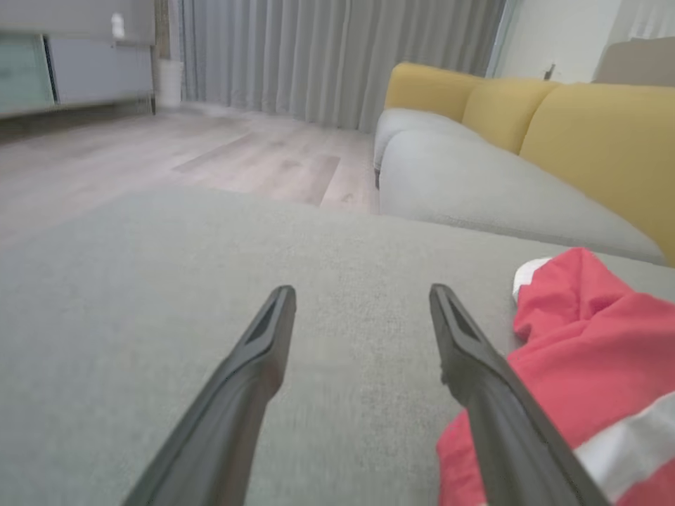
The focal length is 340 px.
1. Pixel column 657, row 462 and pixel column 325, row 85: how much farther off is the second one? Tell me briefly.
3.37 metres more distance.
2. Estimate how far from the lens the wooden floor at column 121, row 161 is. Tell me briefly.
About 1.69 metres.
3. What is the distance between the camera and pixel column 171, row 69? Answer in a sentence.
The camera is 2.92 metres from pixel column 171, row 69.
